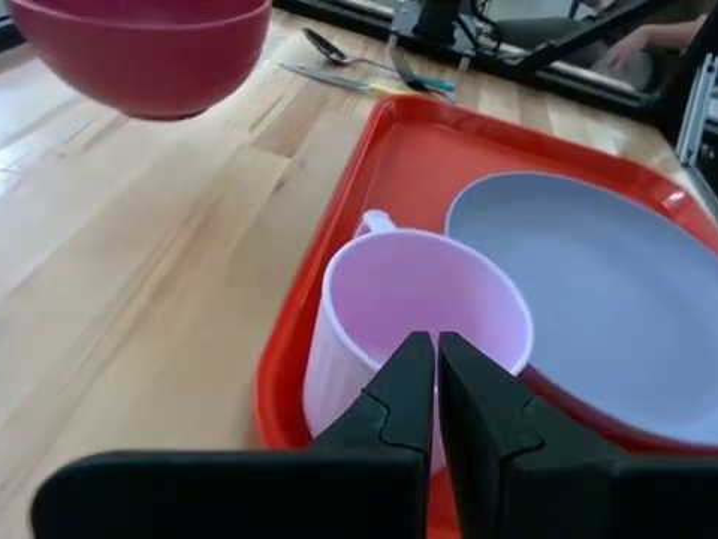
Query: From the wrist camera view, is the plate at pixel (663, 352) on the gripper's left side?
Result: no
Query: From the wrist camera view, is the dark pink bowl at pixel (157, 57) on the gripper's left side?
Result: yes
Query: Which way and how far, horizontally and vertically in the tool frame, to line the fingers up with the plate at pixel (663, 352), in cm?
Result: 17.8 cm to the right, then 11.3 cm down
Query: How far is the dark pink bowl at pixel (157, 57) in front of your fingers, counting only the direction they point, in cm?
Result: about 18.0 cm
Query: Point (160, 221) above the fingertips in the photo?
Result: yes
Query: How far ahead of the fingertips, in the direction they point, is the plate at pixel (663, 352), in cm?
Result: about 20.4 cm
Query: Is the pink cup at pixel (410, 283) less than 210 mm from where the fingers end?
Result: yes
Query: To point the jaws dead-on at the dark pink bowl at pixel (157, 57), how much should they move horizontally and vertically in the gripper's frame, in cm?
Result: 13.6 cm to the left, then 7.6 cm up
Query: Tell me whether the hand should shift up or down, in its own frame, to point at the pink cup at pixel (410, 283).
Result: down
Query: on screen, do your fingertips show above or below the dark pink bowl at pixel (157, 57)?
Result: below
